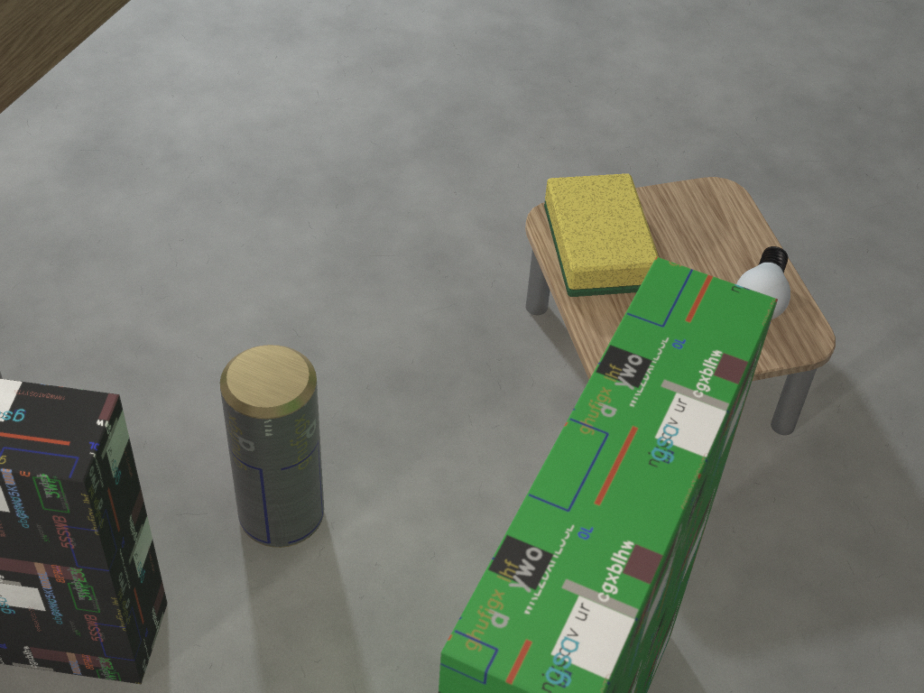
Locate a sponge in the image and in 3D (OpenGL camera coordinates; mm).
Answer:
(599, 234), at (88, 72, -851)

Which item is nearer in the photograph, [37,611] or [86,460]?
[86,460]

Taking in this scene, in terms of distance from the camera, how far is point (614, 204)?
0.870 meters

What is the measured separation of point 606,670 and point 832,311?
583mm

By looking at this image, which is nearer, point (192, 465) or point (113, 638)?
point (113, 638)

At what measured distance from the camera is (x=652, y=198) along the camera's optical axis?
0.914 meters

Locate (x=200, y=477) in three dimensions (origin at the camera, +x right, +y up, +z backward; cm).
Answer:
(-16.7, -8.4, -84.7)

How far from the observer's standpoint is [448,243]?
1.001 metres

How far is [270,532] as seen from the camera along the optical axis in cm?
79.8

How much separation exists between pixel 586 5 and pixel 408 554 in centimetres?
61.6

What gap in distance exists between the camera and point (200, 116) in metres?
1.088

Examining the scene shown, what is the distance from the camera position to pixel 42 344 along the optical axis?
3.006 feet

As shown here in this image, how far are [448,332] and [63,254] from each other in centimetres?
29.1

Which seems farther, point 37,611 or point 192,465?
point 192,465

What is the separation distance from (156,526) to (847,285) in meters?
0.529

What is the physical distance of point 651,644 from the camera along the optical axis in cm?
61.0

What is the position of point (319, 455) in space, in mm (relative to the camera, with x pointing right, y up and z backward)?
(-83, -64, -779)

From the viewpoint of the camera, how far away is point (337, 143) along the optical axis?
1.074 metres
